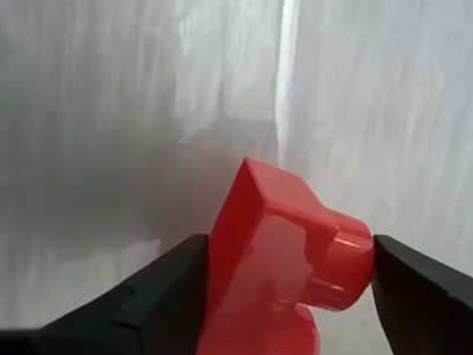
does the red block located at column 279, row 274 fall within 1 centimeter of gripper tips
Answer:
no
